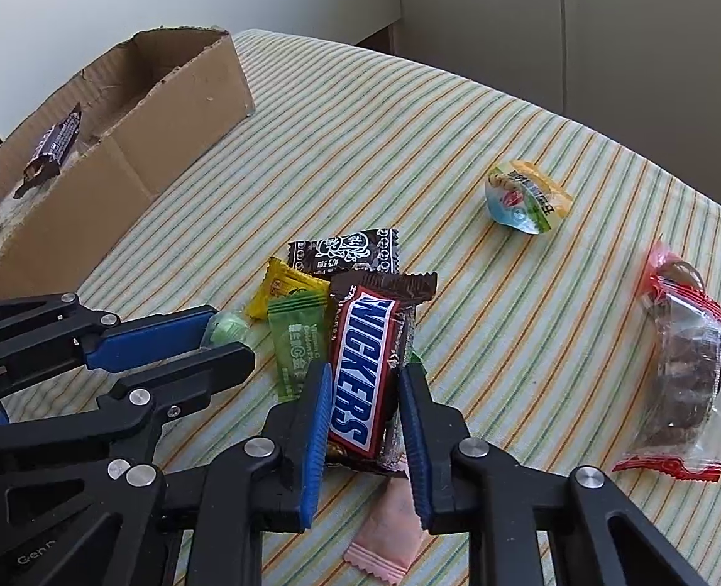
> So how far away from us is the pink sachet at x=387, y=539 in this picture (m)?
0.112 m
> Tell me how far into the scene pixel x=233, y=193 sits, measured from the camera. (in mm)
202 mm
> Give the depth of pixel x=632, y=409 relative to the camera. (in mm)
120 mm
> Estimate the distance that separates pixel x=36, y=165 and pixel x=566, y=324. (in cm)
29.9 cm
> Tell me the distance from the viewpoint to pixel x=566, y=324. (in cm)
14.1 cm
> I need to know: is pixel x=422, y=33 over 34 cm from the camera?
yes
